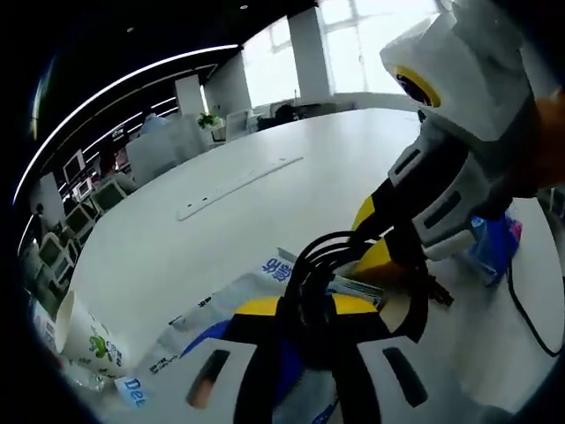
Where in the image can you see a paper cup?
(84, 336)

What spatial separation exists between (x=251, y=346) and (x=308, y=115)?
2756 millimetres

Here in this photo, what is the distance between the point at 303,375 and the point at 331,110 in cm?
246.7

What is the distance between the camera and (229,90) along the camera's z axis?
3.944m

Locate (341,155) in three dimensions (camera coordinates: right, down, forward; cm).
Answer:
(8.9, -13.6, 38.8)

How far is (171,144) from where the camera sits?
755 mm

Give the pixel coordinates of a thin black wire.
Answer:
(520, 306)

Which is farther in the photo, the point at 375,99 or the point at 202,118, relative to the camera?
the point at 202,118

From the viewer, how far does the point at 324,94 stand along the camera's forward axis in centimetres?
238.2

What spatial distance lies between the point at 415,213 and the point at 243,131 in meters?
2.580

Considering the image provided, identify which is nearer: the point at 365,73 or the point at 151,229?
the point at 151,229

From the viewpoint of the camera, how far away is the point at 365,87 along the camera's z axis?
1.936 metres

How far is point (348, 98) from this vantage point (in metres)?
2.172

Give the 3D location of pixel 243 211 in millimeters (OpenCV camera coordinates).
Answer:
(-83, -10, 262)

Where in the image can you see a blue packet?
(493, 247)

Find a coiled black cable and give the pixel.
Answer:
(322,265)

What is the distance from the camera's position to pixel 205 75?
3.831 meters

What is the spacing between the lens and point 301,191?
28.3 cm

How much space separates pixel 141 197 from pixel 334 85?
9.169 feet

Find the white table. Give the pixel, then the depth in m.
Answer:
(221, 221), 0.251 m

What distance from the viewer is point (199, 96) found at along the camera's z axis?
147.21 inches

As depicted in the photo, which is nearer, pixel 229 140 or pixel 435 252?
pixel 435 252
